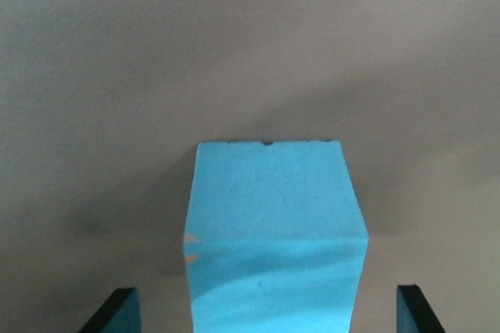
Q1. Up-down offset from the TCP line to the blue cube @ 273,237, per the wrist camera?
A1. Up 2.7 centimetres.

